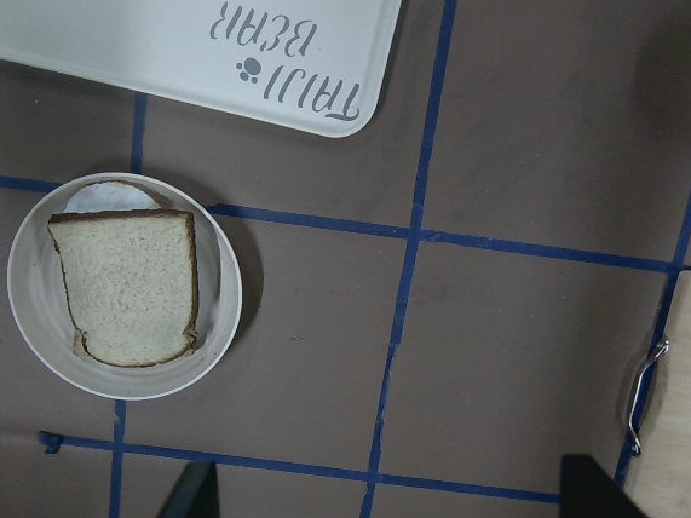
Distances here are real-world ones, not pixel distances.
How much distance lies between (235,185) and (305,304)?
12.2 centimetres

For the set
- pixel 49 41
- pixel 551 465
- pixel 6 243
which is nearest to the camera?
pixel 49 41

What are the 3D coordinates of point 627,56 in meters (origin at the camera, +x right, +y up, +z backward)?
(0.233, 0.168, -0.468)

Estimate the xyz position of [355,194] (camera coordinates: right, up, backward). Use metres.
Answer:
(0.008, 0.056, -0.489)

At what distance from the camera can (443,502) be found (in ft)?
1.790

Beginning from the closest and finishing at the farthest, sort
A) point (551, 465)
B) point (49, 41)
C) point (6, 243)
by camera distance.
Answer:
point (49, 41)
point (6, 243)
point (551, 465)

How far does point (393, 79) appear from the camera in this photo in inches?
18.54

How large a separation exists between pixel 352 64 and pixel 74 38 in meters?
0.229

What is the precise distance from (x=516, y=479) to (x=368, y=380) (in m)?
0.176

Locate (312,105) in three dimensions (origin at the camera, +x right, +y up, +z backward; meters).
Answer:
(-0.027, 0.128, -0.473)

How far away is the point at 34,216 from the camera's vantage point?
1.537 ft

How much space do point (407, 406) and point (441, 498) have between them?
10.3cm

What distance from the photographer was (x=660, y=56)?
468 mm

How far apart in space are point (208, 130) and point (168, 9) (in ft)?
0.326

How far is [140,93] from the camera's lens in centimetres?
47.3

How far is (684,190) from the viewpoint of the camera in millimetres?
489

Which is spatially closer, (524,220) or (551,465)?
(524,220)

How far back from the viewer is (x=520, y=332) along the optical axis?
1.682 feet

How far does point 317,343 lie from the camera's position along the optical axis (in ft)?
1.691

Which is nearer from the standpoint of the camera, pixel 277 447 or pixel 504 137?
pixel 504 137

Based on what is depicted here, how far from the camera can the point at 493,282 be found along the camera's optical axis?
50.4cm

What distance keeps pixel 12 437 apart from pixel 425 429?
39.4 cm

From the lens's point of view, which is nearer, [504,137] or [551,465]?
[504,137]
